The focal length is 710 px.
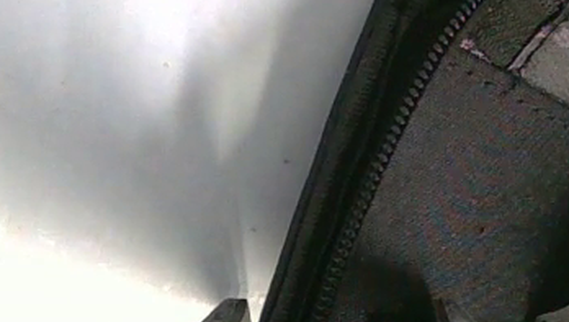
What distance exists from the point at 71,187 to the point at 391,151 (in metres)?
0.057

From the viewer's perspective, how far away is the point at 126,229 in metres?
0.132

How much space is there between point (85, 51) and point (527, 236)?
0.103 metres

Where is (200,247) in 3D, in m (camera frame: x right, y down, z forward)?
(-0.016, 0.017, 0.140)

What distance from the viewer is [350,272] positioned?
0.142 meters

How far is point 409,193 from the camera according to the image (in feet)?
0.458

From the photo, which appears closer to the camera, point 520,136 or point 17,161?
point 17,161

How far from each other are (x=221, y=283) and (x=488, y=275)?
0.061 m

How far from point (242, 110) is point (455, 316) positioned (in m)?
0.054

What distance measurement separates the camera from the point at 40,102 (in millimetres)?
115

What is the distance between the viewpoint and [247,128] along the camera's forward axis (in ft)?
0.426

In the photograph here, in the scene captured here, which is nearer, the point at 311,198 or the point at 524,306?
the point at 311,198

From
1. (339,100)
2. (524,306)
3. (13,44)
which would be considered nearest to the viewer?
(13,44)

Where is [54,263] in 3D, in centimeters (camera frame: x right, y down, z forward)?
(-4.1, 1.9, 13.0)

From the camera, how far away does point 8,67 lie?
0.111m

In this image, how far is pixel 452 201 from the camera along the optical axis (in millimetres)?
145

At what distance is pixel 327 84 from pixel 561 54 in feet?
0.160

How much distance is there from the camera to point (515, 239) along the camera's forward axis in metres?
0.157

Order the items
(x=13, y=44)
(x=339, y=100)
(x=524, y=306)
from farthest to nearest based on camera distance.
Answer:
(x=524, y=306) > (x=339, y=100) > (x=13, y=44)

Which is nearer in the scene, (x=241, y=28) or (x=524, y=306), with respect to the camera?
(x=241, y=28)

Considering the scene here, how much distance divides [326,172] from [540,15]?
0.165 ft

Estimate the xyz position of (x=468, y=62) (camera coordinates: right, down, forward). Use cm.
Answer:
(3.4, -1.8, 13.1)

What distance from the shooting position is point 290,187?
0.140 metres
